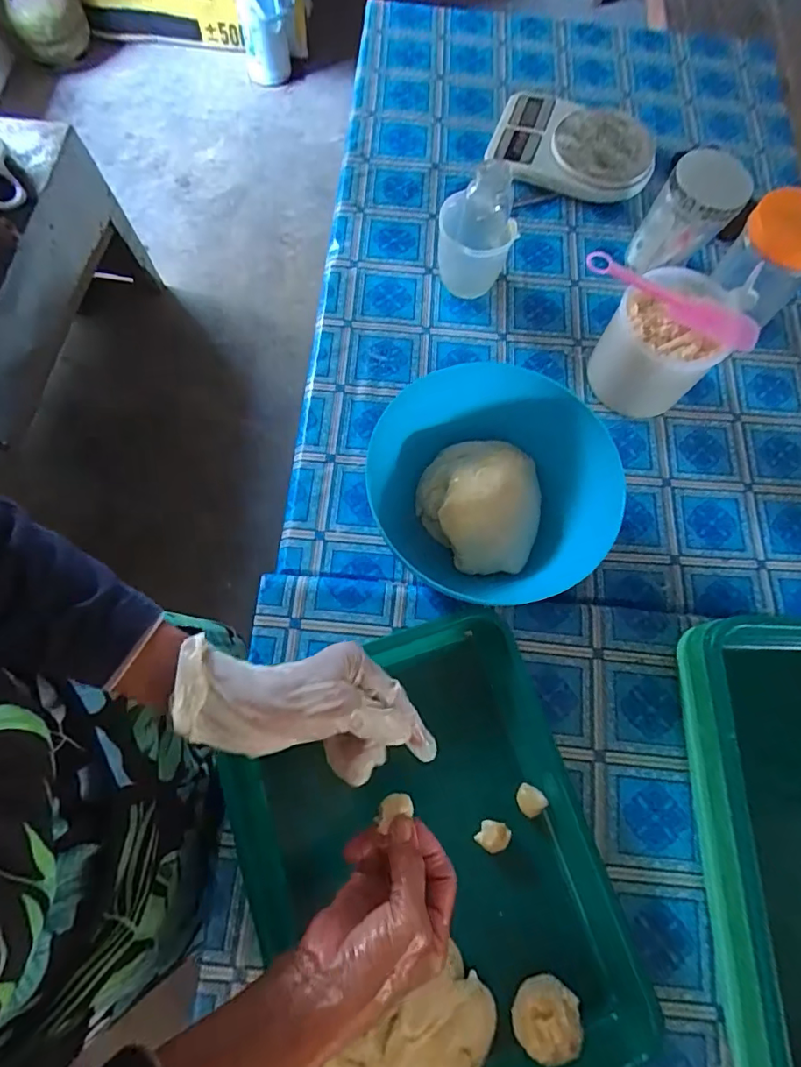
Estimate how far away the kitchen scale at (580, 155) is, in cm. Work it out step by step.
Opposite edges: (495, 127), (653, 172)
True size ≈ 23.5 cm
Apparent size = √((653 − 495)² + (172 − 127)²) = 164 px
Focal length ≈ 530 px
Depth = focal length × true size ÷ apparent size = 530 × 23.5 ÷ 164 = 75.9 cm
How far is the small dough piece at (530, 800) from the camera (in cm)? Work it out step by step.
Opposite edges: (518, 788), (542, 813)
True size ≈ 3.1 cm
Apparent size = √((542 − 518)² + (813 − 788)²) = 35 px
Depth = focal length × true size ÷ apparent size = 530 × 3.1 ÷ 35 = 46.9 cm
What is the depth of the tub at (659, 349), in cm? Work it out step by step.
Opposite edges: (659, 267), (658, 416)
True size ≈ 17.4 cm
Apparent size = √((659 − 658)² + (416 − 267)²) = 149 px
Depth = focal length × true size ÷ apparent size = 530 × 17.4 ÷ 149 = 61.9 cm
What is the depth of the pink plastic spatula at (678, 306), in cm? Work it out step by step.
Opposite edges: (586, 258), (756, 343)
True size ≈ 20.1 cm
Apparent size = √((756 − 586)² + (343 − 258)²) = 190 px
Depth = focal length × true size ÷ apparent size = 530 × 20.1 ÷ 190 = 56.1 cm
